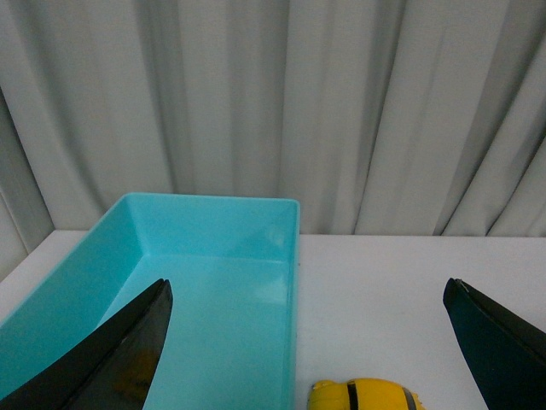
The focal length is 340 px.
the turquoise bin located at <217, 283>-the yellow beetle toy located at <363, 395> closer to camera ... the yellow beetle toy
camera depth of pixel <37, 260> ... 51cm
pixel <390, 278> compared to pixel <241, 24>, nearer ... pixel <241, 24>
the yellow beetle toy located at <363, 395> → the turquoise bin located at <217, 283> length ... 24cm
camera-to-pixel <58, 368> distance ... 6cm
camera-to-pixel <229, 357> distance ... 37cm
